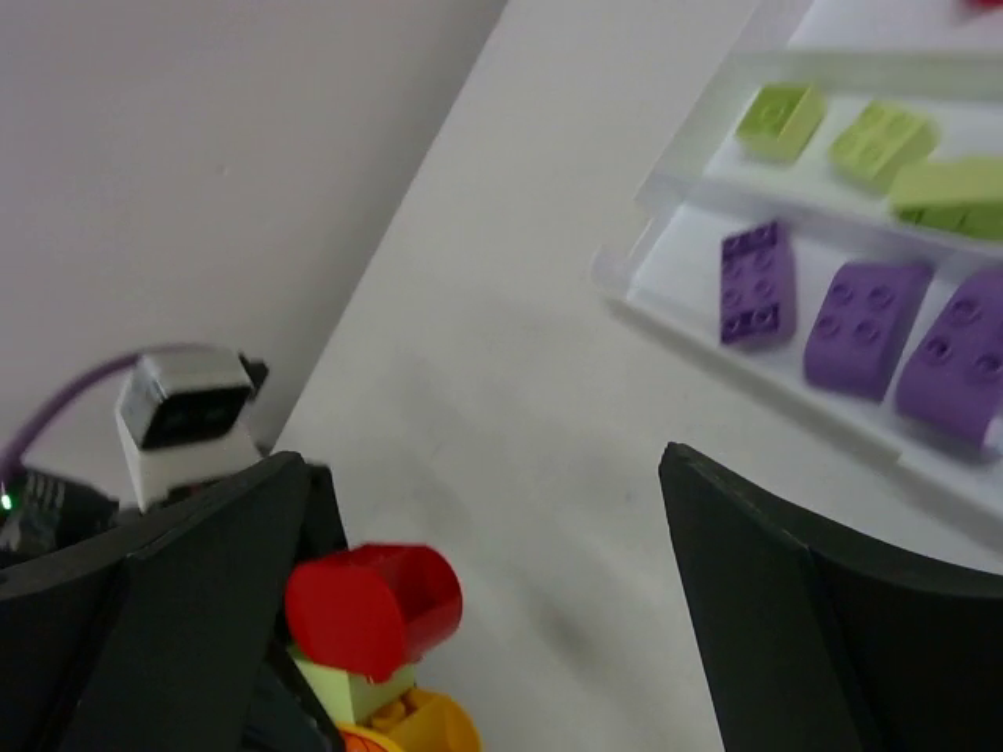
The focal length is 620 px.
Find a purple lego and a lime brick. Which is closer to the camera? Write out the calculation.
Purple lego: at (872, 301), depth: about 25.3 cm
Lime brick: at (785, 113), depth: about 32.2 cm
Depths: 25.3 < 32.2
Closer: purple lego
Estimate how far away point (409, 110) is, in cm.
73.1
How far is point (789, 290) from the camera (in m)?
0.296
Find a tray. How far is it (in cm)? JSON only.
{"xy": [706, 195], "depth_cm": 36.0}
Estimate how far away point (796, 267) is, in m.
0.310
